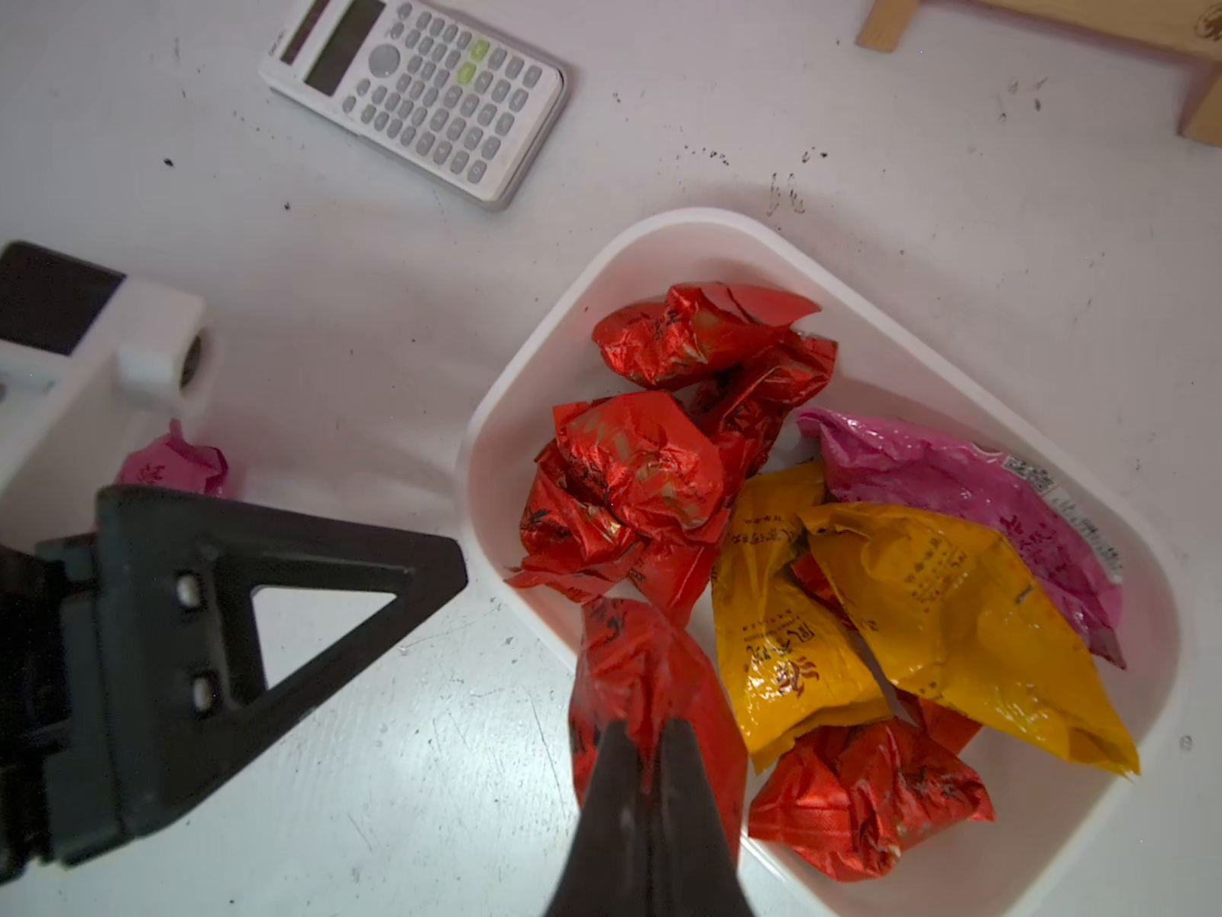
How do I get the red bag @ (864, 788) to the location of the shallow white plastic storage box @ (981, 870)? Answer in camera directions: left/right, up/down, forward/back.
46 mm right, 34 mm down, 13 mm forward
how far and which way, in camera directions (left/right, up/down, forward/back), is the yellow bag @ (971, 641) from the red bag @ (864, 788)?
31 mm right, 46 mm up, 6 mm back
